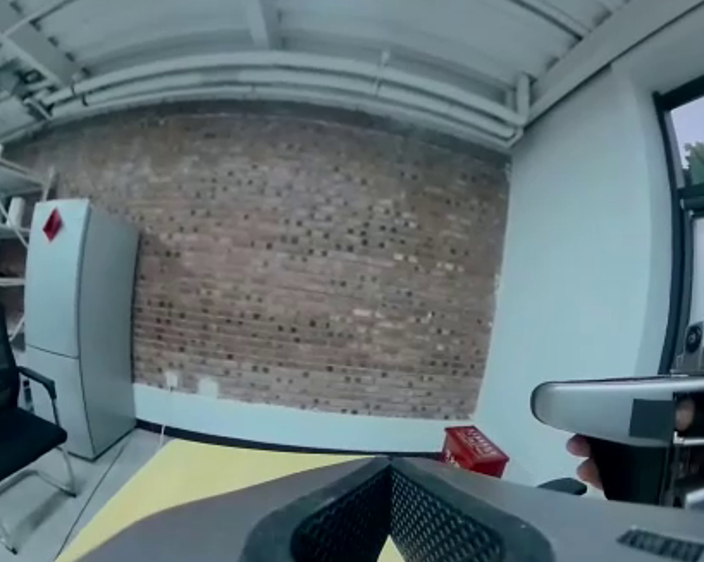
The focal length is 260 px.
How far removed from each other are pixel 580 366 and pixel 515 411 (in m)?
0.560

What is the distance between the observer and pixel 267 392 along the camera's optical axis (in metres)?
1.624

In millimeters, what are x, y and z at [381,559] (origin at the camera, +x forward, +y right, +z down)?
(261, 31, 428)

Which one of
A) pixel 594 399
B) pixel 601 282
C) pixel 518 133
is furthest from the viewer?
pixel 518 133

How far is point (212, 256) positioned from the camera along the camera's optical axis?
1662mm

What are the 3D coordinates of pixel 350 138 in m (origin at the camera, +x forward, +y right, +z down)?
(1.769, -0.029, -1.000)

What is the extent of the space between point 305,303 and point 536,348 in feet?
4.767

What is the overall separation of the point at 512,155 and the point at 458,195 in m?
0.654

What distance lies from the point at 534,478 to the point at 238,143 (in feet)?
9.206

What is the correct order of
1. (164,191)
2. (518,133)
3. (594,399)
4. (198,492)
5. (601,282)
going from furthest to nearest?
(164,191) → (518,133) → (601,282) → (198,492) → (594,399)

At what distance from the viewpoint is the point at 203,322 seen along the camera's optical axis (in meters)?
1.630

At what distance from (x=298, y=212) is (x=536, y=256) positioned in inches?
60.70

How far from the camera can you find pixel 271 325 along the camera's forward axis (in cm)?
165.6

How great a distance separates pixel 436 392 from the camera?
1.689 m

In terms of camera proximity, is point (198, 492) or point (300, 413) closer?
point (198, 492)

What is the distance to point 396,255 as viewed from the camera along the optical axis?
1734 millimetres

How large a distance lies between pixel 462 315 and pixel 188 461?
1740 millimetres

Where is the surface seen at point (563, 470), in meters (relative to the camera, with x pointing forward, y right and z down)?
(0.793, 1.021, 0.888)

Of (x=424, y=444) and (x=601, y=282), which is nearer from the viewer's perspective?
(x=601, y=282)

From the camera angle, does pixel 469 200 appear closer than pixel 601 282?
No

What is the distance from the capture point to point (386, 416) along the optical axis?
165.7 centimetres

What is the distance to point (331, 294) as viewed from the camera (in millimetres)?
1692

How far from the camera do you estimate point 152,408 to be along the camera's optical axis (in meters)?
1.557
